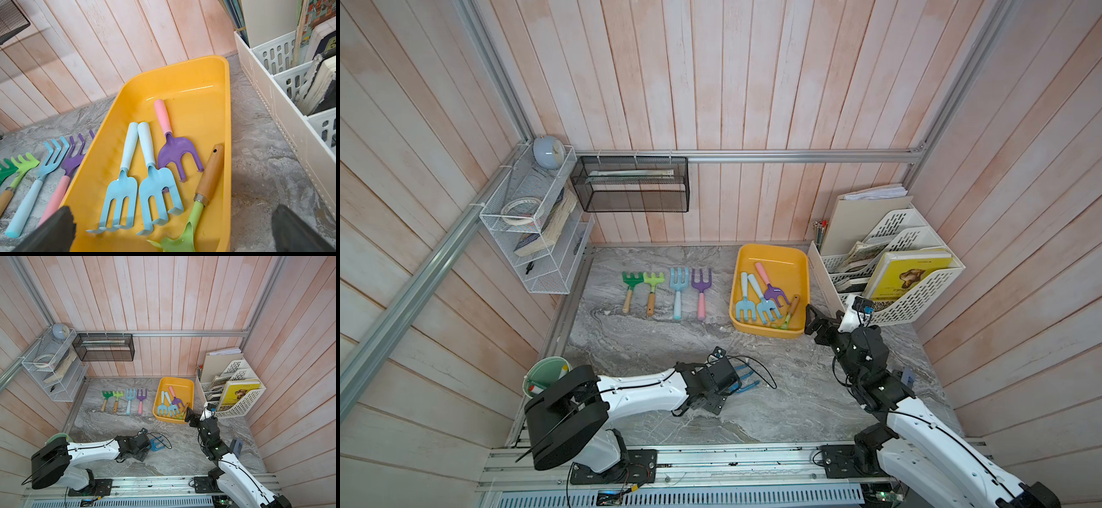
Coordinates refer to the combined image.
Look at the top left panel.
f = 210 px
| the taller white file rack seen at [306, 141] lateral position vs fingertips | right: 0.15 meters |
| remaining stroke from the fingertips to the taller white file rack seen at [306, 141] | 0.13 meters |
